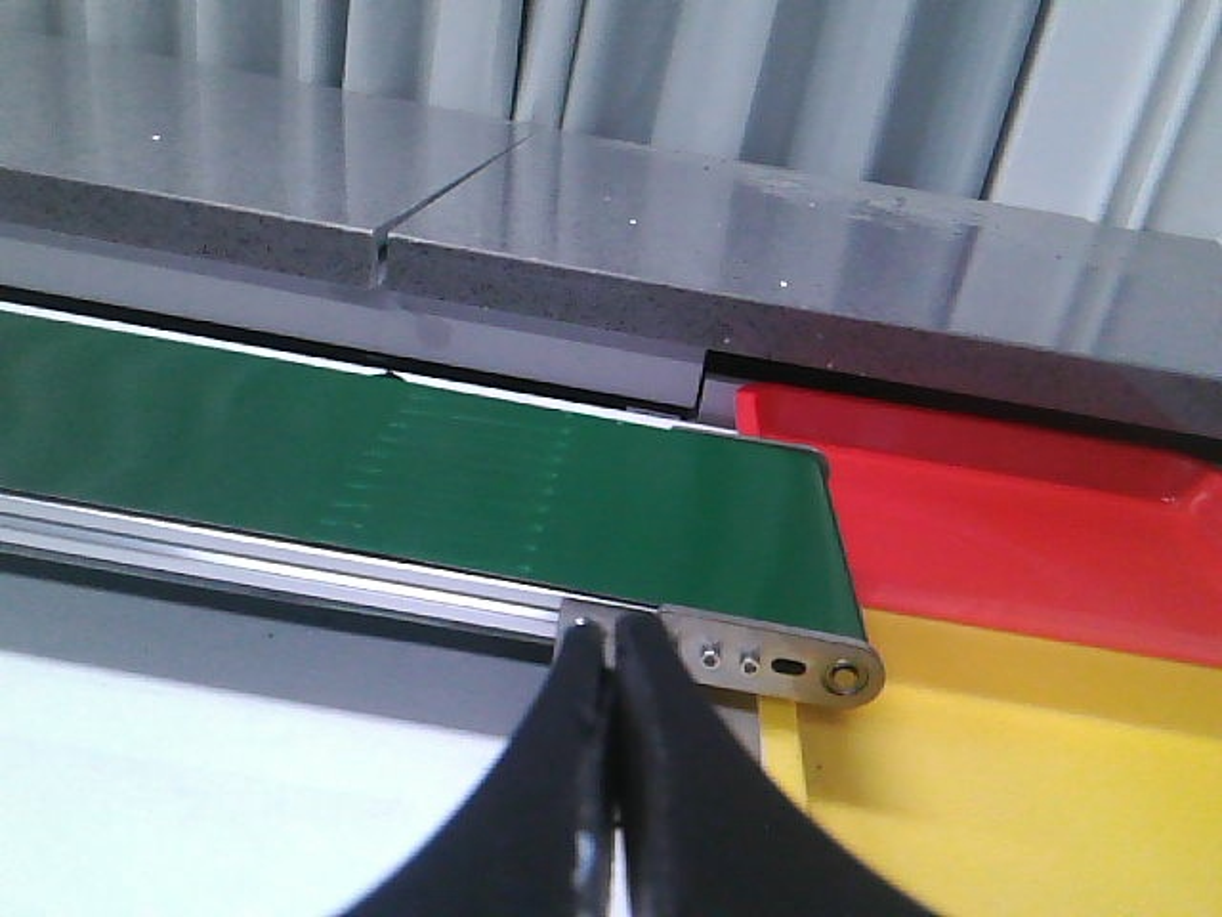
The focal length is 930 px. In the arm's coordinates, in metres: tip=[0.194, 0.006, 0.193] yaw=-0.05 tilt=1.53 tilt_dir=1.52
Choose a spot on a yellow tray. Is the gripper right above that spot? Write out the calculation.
Yellow tray: pixel (1024, 774)
Going straight down, the gripper lands: below the picture
Offset right in the picture ≈ 0.172 m
Offset up in the picture ≈ 0.194 m
Picture right, in the arm's axes = (cos(yaw), sin(yaw)) = (cos(-0.05), sin(-0.05)) = (0.999, -0.050)
Picture up, in the arm's axes = (-sin(yaw), cos(yaw)) = (0.050, 0.999)
Move = offset right * picture right + offset up * picture up = 0.172 * (0.999, -0.050) + 0.194 * (0.050, 0.999) = (0.182, 0.185) m
New position = tip + move = (0.194, 0.006) + (0.182, 0.185) = (0.376, 0.191) m
Distance to move = sqrt(0.182^2 + 0.185^2) = 0.260 m
Lined up (within 0.02 m)? 0.260 >= 0.02, so no
